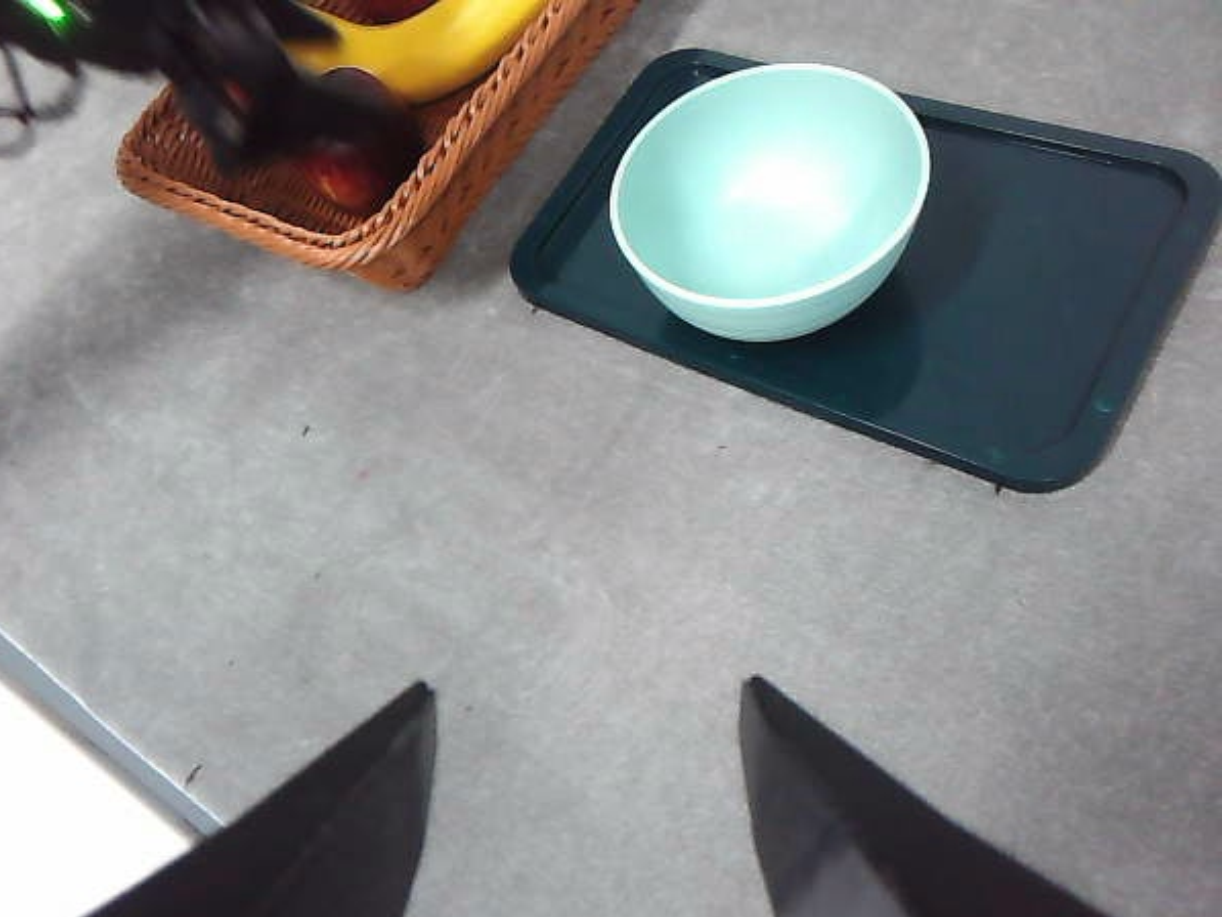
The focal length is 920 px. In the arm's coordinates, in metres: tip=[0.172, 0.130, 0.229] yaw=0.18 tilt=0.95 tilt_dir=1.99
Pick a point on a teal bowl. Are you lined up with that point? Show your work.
Teal bowl: at (768, 195)
Where the gripper would land, going straight down: (785, 904)
Error right in the image ≈ 0.026 m
Error up in the image ≈ 0.281 m
Image right, in the arm's axes = (cos(yaw), sin(yaw)) = (cos(0.18), sin(0.18)) = (0.984, 0.179)
Image up, in the arm's axes = (-sin(yaw), cos(yaw)) = (-0.179, 0.984)
Move = error right × image right + error up × image up = 0.026 × (0.984, 0.179) + 0.281 × (-0.179, 0.984) = (-0.025, 0.281) m
New position = tip + move = (0.172, 0.130) + (-0.025, 0.281) = (0.147, 0.411) m
Length of the move = √((-0.025)² + 0.281²) = 0.282 m
Lined up (within 0.02 m)? 0.282 ≥ 0.02, so no
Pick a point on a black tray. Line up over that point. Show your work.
Black tray: at (997, 357)
Where the gripper would land, going straight down: (785, 904)
Error right in the image ≈ 0.102 m
Error up in the image ≈ 0.190 m
Image right, in the arm's axes = (cos(yaw), sin(yaw)) = (cos(0.18), sin(0.18)) = (0.984, 0.179)
Image up, in the arm's axes = (-sin(yaw), cos(yaw)) = (-0.179, 0.984)
Move = error right × image right + error up × image up = 0.102 × (0.984, 0.179) + 0.190 × (-0.179, 0.984) = (0.066, 0.205) m
New position = tip + move = (0.172, 0.130) + (0.066, 0.205) = (0.238, 0.335) m
Length of the move = √(0.066² + 0.205²) = 0.215 m
Lined up before the move (within 0.02 m)? 0.215 ≥ 0.02, so no
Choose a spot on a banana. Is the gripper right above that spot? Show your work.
Banana: at (447, 46)
Where the gripper would land, going straight down: (785, 904)
Error right in the image ≈ -0.121 m
Error up in the image ≈ 0.395 m
Image right, in the arm's axes = (cos(yaw), sin(yaw)) = (cos(0.18), sin(0.18)) = (0.984, 0.179)
Image up, in the arm's axes = (-sin(yaw), cos(yaw)) = (-0.179, 0.984)
Move = error right × image right + error up × image up = -0.121 × (0.984, 0.179) + 0.395 × (-0.179, 0.984) = (-0.190, 0.367) m
New position = tip + move = (0.172, 0.130) + (-0.190, 0.367) = (-0.018, 0.497) m
Length of the move = √((-0.190)² + 0.367²) = 0.413 m
Lined up (within 0.02 m)? 0.413 ≥ 0.02, so no
